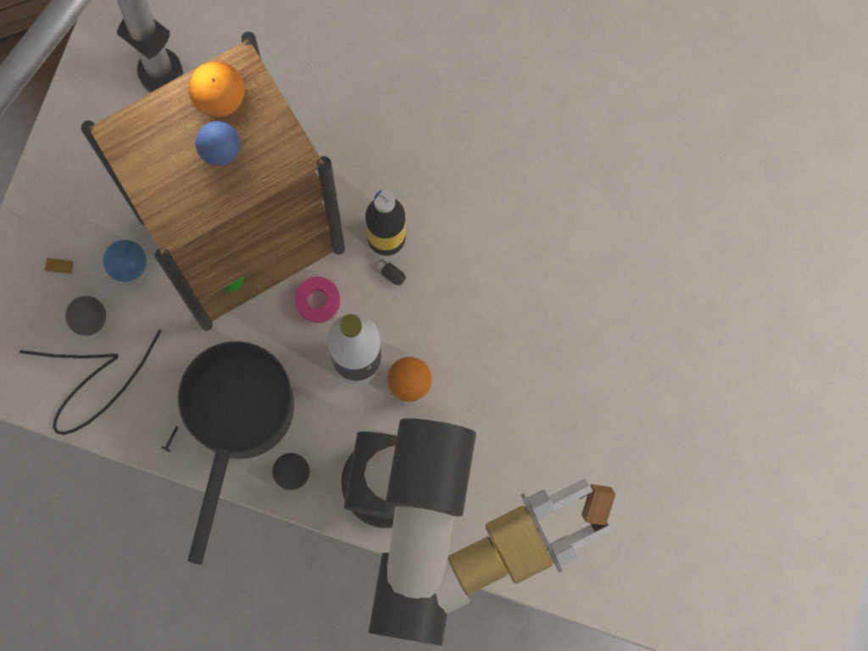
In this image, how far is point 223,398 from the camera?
2613 mm

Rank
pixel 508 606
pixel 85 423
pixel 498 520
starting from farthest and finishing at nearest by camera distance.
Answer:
pixel 508 606, pixel 85 423, pixel 498 520

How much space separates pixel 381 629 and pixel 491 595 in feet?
3.963

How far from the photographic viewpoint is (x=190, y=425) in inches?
100.89

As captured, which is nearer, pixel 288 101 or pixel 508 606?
pixel 288 101

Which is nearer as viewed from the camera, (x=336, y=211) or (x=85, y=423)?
(x=336, y=211)

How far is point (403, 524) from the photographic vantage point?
2264mm

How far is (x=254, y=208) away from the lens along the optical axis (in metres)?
2.339

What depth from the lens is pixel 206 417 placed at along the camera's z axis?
2.607m

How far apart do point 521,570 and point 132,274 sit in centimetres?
76.1

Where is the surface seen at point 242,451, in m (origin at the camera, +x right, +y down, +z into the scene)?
(-0.283, 0.186, 2.507)

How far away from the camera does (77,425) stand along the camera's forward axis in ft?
8.550

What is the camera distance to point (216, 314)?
2.629 meters

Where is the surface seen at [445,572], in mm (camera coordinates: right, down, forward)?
(16, 339, 2323)

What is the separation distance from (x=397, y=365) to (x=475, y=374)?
0.436ft

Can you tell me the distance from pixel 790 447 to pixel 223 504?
1.355m

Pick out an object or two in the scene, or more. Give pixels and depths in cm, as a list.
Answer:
- pot (232, 414): 260.8 cm

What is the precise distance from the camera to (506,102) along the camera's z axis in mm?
2712
